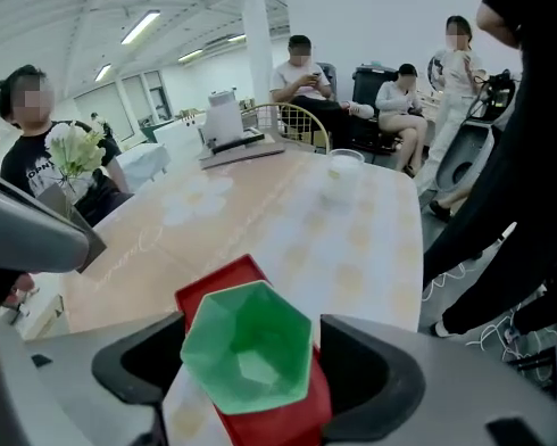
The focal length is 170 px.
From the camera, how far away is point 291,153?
459 mm

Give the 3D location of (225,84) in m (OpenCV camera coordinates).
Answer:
(-1.336, -3.832, 3.846)

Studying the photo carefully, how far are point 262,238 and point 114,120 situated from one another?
20.506ft

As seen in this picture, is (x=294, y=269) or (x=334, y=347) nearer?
(x=334, y=347)

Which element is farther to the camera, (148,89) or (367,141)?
(148,89)

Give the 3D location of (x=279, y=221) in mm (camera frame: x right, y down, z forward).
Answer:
(1, -3, 272)

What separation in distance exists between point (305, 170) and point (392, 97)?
1920mm

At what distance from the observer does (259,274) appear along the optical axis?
7.54 inches

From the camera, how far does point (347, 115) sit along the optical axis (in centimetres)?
123.6

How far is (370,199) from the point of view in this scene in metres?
0.30

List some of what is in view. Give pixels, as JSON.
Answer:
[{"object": "cup", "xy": [255, 347]}, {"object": "tray", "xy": [274, 439]}]

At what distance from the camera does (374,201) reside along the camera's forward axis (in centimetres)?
29.6

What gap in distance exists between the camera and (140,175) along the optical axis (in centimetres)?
141.1

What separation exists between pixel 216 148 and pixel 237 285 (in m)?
0.38

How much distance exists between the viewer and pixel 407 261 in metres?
0.21

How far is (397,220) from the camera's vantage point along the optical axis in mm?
261

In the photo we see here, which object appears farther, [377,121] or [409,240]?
[377,121]

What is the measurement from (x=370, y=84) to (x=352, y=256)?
245.4 cm
